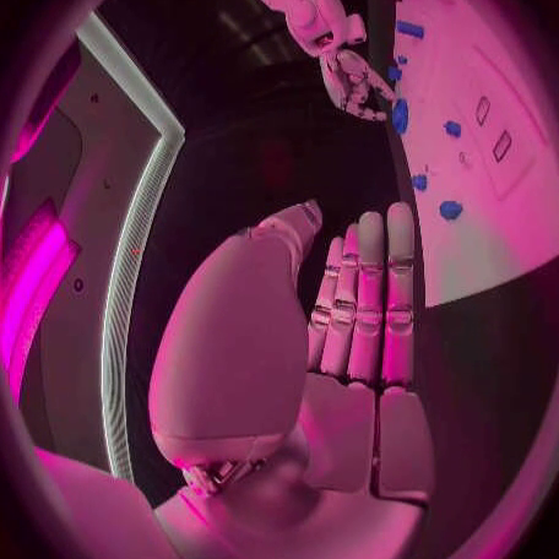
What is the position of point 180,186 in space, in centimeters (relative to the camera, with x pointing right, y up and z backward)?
(-80.1, 59.0, -112.9)

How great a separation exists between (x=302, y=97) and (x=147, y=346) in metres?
1.772

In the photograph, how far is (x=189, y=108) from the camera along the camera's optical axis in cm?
123.5

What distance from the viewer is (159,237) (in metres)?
1.077

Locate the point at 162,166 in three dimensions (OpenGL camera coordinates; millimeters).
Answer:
(-1124, 850, -1217)

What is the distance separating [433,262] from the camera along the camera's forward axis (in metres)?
0.181

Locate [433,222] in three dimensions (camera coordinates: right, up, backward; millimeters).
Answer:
(229, 67, -177)

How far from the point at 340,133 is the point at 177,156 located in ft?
5.012

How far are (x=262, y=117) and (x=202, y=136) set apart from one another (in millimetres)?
629

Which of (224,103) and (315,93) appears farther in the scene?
(224,103)

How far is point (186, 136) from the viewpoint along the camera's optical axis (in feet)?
4.442

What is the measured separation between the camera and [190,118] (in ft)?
4.301

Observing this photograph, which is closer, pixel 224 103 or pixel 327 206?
pixel 327 206

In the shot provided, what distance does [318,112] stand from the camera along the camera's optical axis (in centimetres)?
83.0

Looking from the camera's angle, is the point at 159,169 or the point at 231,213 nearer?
the point at 231,213

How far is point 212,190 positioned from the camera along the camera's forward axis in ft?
3.188

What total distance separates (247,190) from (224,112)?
3.110ft

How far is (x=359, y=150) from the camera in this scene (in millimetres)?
670

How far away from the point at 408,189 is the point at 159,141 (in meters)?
1.951

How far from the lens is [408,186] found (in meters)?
0.279

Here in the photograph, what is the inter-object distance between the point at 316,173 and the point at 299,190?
0.373ft
